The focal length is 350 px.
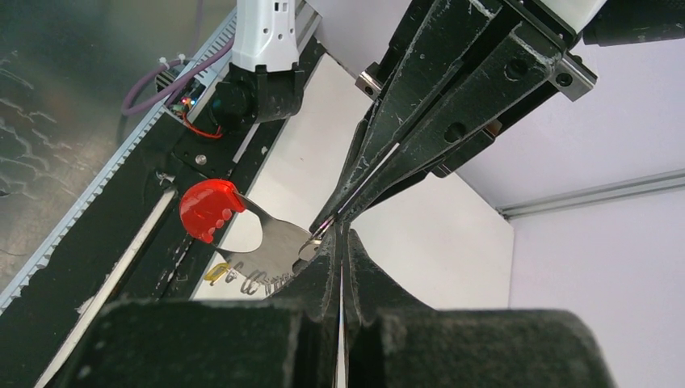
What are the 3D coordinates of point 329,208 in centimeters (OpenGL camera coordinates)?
(-0.7, -0.7, -16.5)

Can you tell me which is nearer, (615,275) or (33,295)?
(33,295)

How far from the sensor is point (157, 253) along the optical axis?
417 millimetres

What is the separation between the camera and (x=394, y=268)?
65.6 cm

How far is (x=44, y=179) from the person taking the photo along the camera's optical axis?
364 millimetres

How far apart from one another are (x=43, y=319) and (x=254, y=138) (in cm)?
33.0

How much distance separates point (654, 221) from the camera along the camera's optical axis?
2.387 ft

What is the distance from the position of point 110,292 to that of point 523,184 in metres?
0.90

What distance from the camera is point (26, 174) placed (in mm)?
356

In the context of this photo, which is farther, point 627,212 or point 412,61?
point 627,212

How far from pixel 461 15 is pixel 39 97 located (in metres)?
0.46

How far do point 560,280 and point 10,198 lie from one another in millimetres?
977

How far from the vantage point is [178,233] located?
1.427ft

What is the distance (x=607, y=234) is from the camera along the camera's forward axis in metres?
0.78

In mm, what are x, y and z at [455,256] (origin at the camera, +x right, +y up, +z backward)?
(246, -140, -779)

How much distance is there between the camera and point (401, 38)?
0.531ft
